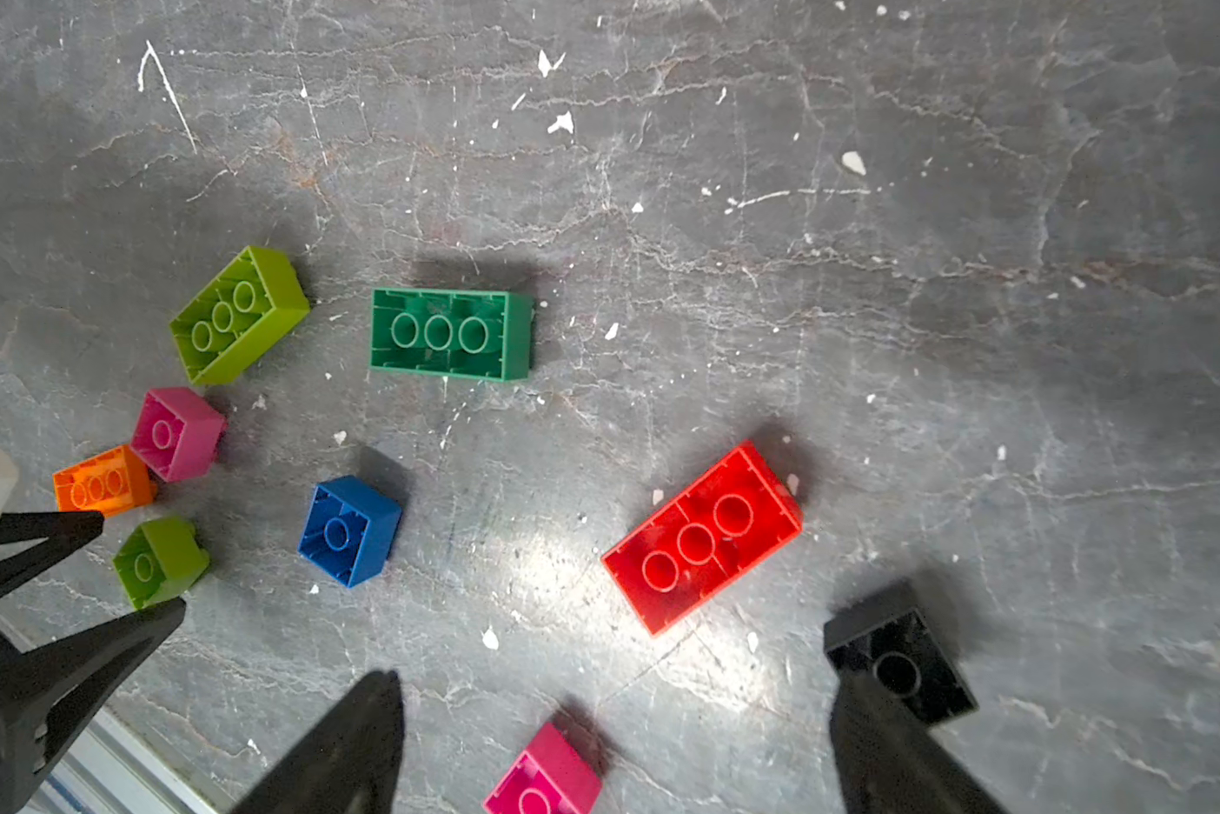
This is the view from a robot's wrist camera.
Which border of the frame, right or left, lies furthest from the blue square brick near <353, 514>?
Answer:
right
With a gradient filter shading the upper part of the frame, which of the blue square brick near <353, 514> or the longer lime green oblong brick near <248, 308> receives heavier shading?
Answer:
the longer lime green oblong brick
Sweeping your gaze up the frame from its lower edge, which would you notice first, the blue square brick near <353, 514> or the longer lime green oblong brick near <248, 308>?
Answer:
the blue square brick
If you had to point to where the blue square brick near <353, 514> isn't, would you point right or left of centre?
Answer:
right
